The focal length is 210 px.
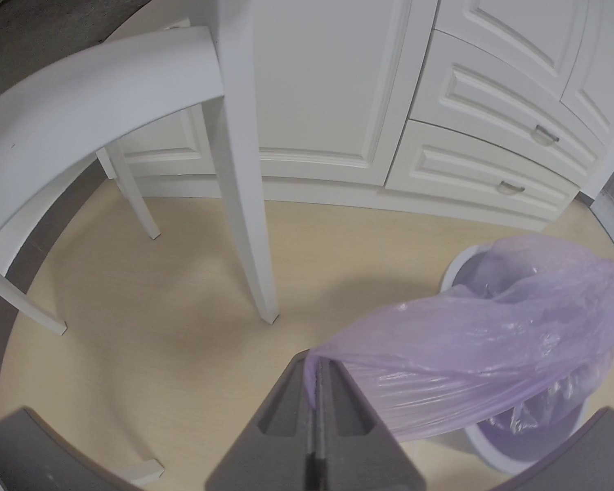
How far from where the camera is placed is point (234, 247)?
464 millimetres

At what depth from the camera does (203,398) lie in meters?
0.27

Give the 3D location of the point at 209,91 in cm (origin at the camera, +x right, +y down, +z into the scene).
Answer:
(-4.9, -7.7, 8.7)

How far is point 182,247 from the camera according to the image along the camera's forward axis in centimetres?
45.3

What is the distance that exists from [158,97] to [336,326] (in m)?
0.38

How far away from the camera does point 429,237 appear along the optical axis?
51.8 cm

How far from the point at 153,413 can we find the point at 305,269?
1.273 ft

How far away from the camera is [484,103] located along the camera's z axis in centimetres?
30.2

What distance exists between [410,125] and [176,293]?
1.930 feet

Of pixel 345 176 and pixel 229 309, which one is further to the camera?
pixel 345 176

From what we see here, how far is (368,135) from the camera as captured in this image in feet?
1.33

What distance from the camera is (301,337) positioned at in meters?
0.35

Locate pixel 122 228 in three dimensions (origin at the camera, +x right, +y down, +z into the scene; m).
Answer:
(-0.516, -0.047, 0.477)

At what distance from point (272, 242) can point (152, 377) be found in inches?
14.18

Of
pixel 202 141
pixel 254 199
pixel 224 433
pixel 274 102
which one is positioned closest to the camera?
pixel 254 199

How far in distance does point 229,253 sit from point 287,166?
23.7 centimetres

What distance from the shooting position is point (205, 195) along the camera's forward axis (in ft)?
1.82

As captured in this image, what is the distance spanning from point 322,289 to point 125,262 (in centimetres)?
46.9

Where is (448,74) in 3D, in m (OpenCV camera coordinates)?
(0.264, -0.323, 0.279)

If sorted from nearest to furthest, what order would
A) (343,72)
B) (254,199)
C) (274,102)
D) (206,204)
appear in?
(254,199)
(343,72)
(274,102)
(206,204)

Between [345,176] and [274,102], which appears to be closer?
[274,102]

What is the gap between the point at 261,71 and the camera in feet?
1.03

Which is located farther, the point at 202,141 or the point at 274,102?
the point at 202,141
